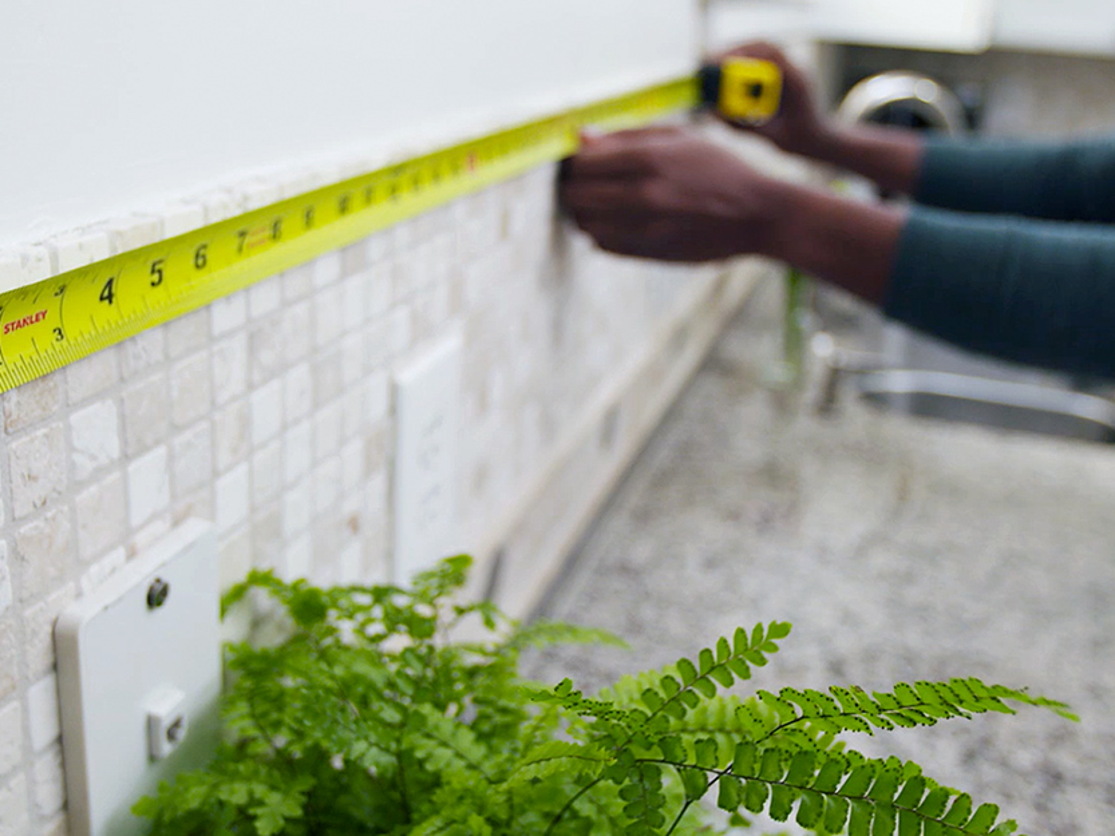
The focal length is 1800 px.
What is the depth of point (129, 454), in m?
0.564
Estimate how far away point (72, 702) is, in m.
0.553
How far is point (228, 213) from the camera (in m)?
0.580
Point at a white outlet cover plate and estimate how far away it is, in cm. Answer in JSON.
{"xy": [134, 676], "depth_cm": 58.0}
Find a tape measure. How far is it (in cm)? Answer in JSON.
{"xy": [162, 284], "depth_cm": 56.0}
